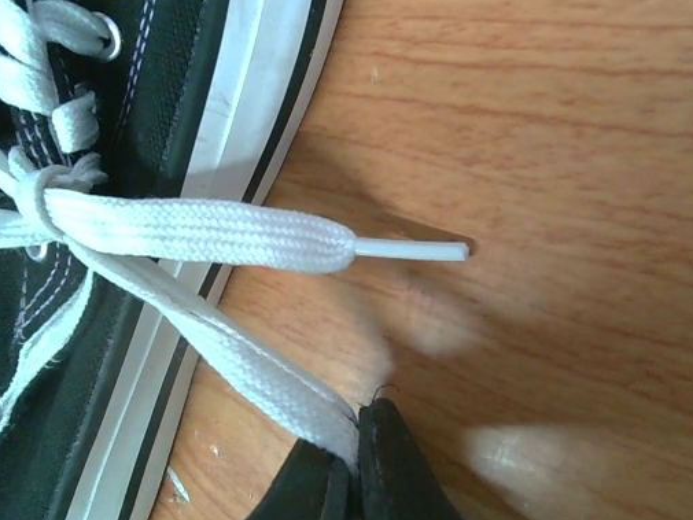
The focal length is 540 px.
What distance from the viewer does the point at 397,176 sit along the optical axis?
9.5 cm

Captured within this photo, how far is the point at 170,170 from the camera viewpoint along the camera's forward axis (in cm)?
9.3

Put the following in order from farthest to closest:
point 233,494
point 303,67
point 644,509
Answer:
point 233,494 → point 303,67 → point 644,509

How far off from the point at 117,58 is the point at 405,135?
0.056 meters

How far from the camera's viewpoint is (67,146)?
0.320 ft

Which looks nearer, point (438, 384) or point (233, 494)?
point (438, 384)

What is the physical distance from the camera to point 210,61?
0.286 feet

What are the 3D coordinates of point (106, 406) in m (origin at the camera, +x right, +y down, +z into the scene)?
(-0.050, 0.030, 0.112)

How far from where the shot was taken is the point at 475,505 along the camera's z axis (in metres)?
0.090

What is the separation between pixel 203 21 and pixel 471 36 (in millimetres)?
43

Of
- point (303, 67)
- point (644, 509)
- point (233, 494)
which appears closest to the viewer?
point (644, 509)

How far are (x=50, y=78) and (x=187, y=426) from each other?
8.5 cm

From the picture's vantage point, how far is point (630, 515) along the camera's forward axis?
0.076 metres

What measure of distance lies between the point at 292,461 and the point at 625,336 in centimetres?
4.9

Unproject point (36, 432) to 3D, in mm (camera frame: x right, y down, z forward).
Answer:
(-69, 38, 121)

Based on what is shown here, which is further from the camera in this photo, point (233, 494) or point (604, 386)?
point (233, 494)

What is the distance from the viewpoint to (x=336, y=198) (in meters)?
0.103

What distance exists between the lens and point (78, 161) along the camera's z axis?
0.326 feet

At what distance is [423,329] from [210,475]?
71mm

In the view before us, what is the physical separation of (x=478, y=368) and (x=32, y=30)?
98 millimetres

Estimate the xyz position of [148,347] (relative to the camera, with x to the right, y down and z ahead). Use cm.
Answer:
(-4.1, 1.8, 11.1)

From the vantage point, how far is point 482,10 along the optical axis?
84 millimetres

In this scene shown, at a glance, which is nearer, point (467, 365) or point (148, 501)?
point (467, 365)
